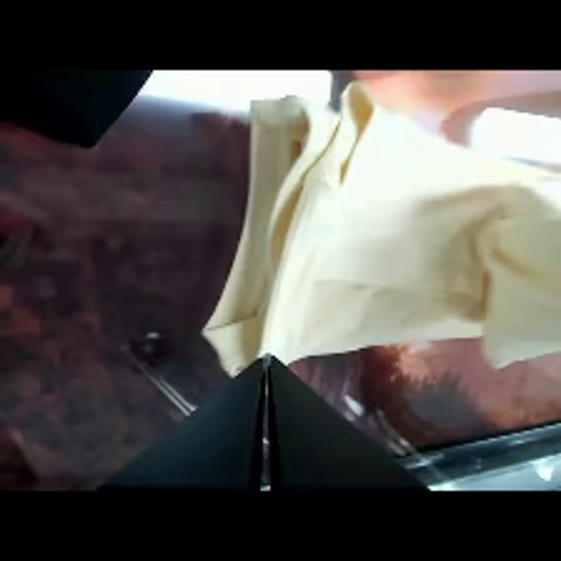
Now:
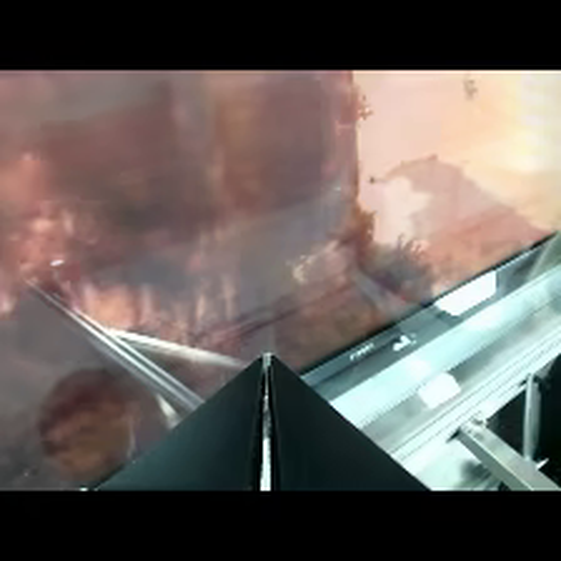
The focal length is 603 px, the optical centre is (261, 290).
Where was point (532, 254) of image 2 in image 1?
out of view
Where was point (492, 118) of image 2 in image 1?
out of view
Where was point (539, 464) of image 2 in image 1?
out of view
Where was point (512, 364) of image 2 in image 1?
out of view
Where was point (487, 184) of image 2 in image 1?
out of view
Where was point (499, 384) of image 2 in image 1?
out of view
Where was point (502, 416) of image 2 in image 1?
out of view
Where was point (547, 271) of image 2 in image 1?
out of view
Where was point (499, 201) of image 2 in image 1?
out of view
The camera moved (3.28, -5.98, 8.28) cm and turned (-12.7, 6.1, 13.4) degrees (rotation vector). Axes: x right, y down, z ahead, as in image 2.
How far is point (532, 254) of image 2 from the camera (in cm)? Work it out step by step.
In image 1: out of view, so can't triangulate
Estimated depth ~ 63.6 cm
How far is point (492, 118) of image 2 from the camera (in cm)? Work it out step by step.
In image 1: out of view, so can't triangulate
Estimated depth ~ 53.4 cm
